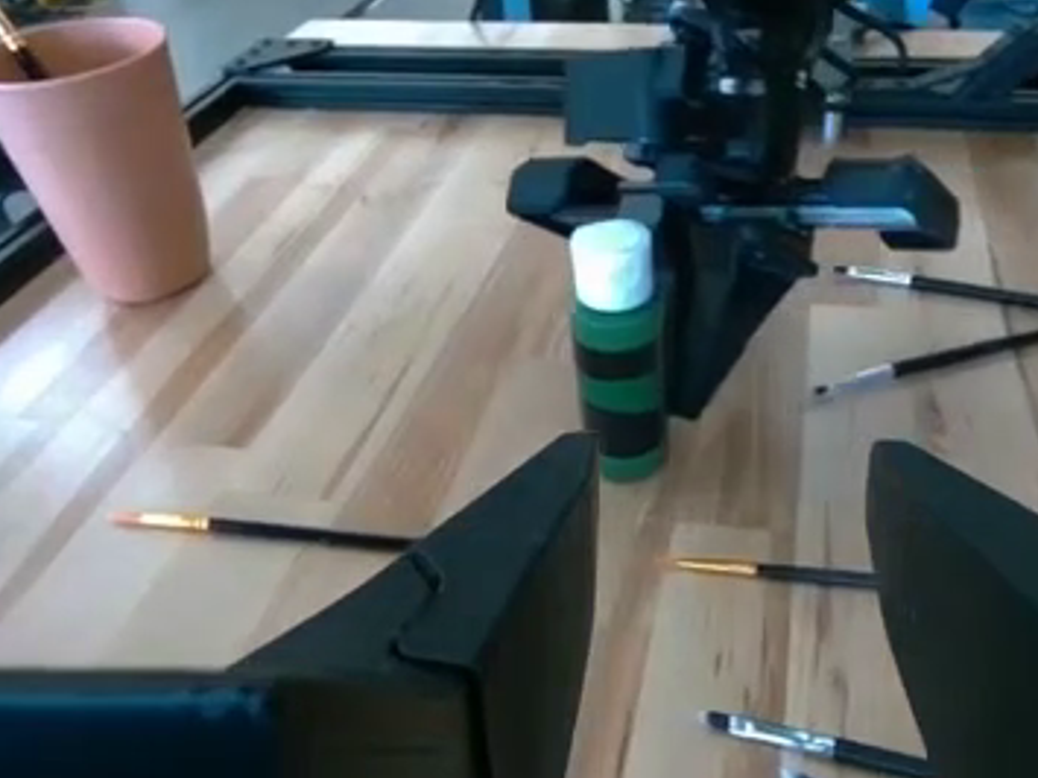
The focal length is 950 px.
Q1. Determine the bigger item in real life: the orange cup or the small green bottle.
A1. the orange cup

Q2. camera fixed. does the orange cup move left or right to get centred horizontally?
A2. right

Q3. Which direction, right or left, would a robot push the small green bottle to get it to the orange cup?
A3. left

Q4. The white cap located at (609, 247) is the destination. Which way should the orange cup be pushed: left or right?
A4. right

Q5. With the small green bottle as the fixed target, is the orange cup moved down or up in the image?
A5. down

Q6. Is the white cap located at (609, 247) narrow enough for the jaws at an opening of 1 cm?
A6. no

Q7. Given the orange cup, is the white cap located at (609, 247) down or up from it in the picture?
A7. down

